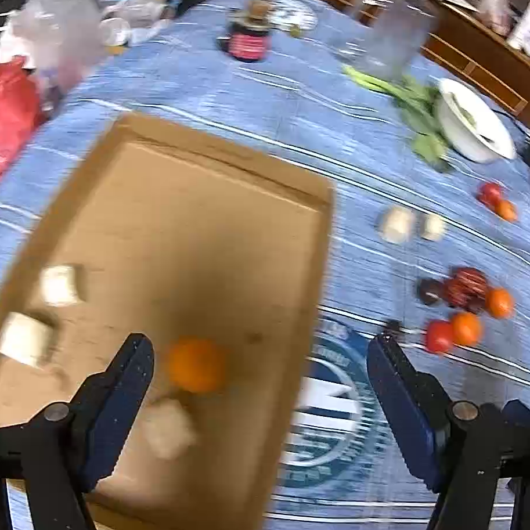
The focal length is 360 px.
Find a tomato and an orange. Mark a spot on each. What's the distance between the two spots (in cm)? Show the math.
Tomato: at (437, 340), depth ≈ 27.2 cm
Orange: at (196, 361), depth ≈ 20.9 cm
Offset across the image ≈ 19.2 cm
Depth offset = 27.2 - 20.9 = 6.3 cm
Distance = sqrt(offset across the image^2 + depth offset^2) = sqrt(19.2^2 + 6.3^2) = 20.2 cm
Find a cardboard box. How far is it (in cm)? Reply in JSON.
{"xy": [190, 233], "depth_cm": 28.4}
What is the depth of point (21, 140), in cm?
53.6
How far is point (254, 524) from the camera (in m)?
0.167
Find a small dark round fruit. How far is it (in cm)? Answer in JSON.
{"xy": [431, 288], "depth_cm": 30.3}
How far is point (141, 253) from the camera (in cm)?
26.4
